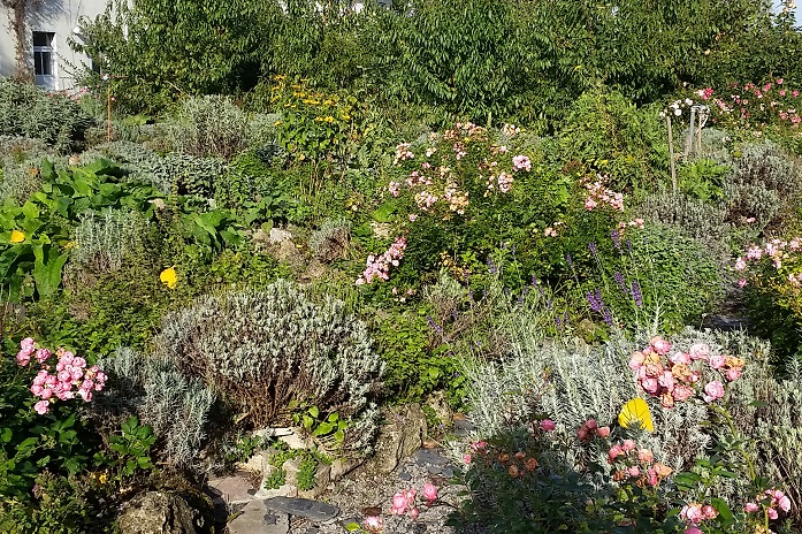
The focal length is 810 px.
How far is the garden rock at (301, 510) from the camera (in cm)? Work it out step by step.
Endpoints: (266, 499), (337, 516)
True size ≈ 33.9 cm
Size in pixels = sqrt((337 - 266)^2 + (516 - 499)^2) = 73 px
Distance from the camera = focal length * true size / size in pixels = 810 * 33.9 / 73 = 376.2 cm
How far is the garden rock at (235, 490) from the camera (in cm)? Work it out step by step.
Endpoints: (207, 486), (257, 486)
True size ≈ 23.7 cm
Size in pixels = 257 - 207 = 50 px
Distance from the camera = focal length * true size / size in pixels = 810 * 23.7 / 50 = 383.9 cm
